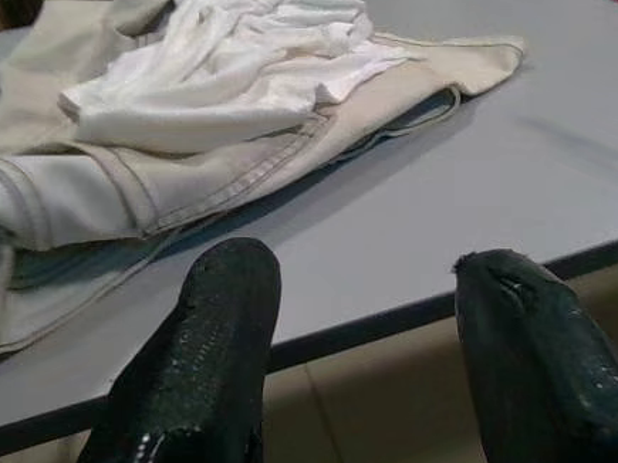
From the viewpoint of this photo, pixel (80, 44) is 44.8 cm away.
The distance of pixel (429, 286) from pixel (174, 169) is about 12.6 cm.
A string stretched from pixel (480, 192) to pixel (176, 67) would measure 20.1 cm.
